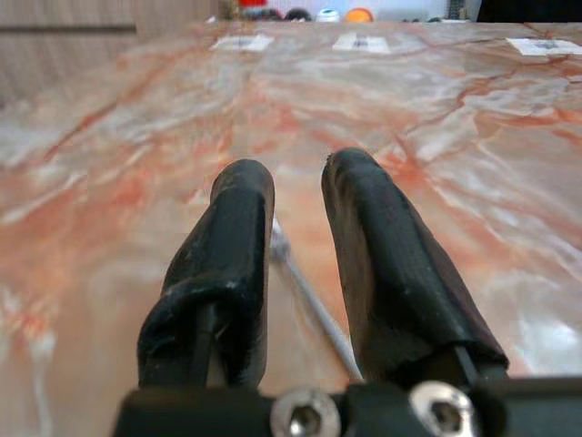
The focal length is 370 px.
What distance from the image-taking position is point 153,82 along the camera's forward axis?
523 mm

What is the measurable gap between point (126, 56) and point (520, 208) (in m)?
0.660

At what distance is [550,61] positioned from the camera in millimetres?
540

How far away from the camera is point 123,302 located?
20.4 cm

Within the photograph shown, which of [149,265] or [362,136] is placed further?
[362,136]

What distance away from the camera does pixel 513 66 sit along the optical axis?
1.736ft

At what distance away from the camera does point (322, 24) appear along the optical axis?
82.3 centimetres

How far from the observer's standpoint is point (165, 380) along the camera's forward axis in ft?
0.219

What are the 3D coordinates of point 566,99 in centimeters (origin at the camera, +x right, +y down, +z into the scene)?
(32.3, -13.1, 41.8)

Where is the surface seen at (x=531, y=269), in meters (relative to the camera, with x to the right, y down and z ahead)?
(0.144, 0.033, 0.213)

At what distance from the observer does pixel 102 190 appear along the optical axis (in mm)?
297

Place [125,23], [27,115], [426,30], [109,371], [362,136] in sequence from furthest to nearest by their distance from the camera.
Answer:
[125,23] > [426,30] > [27,115] > [362,136] > [109,371]

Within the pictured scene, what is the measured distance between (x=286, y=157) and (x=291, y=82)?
0.700 feet

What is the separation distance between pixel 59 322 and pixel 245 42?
0.646m

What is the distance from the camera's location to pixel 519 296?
198mm

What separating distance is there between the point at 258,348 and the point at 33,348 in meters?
0.167

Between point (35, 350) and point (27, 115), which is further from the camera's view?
point (27, 115)

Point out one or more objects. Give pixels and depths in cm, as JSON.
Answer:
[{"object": "fork", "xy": [307, 289], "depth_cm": 20.7}]
